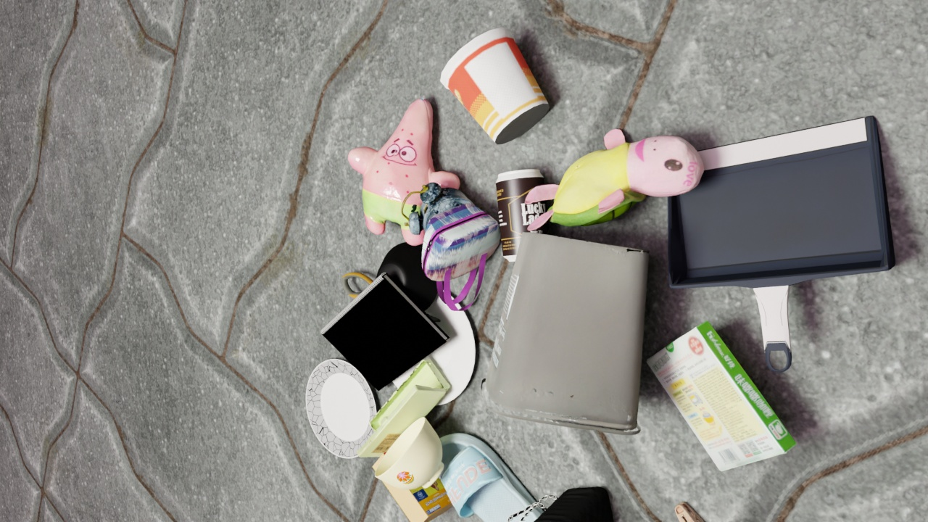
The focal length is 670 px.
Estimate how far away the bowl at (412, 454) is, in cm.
105.5
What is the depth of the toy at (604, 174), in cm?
86.8
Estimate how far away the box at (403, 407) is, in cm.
113.0
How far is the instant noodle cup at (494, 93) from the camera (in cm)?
96.2
